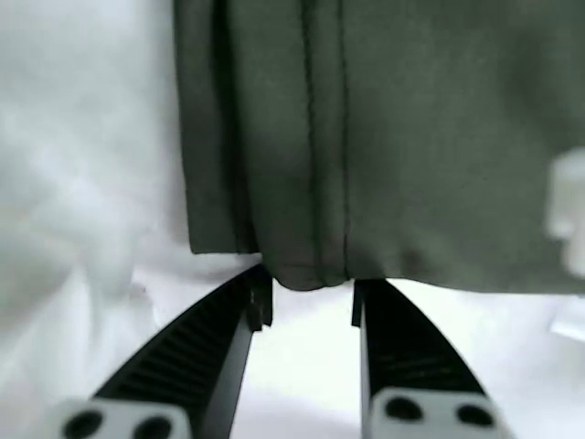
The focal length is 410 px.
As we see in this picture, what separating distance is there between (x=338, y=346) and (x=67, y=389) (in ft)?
0.314

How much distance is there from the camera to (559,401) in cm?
19.4

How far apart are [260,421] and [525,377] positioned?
0.113m

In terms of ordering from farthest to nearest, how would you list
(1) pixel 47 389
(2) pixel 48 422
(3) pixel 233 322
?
1. (1) pixel 47 389
2. (3) pixel 233 322
3. (2) pixel 48 422

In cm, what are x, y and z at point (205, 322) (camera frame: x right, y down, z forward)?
(-1.9, 2.7, 10.3)

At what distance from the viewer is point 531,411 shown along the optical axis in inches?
7.74

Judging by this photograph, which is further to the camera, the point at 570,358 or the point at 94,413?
the point at 570,358

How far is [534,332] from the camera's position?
0.153m

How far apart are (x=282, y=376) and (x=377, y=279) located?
0.201 ft

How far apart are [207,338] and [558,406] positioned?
0.621 ft

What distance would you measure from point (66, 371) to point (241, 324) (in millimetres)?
73

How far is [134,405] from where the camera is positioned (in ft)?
0.249

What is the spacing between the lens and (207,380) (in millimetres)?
86

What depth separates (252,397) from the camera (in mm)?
166

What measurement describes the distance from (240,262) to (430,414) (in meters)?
0.074

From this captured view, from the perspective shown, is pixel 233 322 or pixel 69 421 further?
pixel 233 322

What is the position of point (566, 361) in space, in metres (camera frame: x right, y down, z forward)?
(0.115, 0.060, 0.168)

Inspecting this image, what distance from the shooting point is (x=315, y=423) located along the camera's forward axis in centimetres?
18.6

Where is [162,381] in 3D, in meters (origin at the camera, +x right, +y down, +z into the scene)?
(-0.024, 0.034, 0.085)

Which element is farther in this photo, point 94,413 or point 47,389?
point 47,389

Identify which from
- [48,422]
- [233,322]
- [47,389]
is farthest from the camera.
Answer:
[47,389]

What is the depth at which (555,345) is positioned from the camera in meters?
0.159

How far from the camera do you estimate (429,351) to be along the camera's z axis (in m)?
0.091
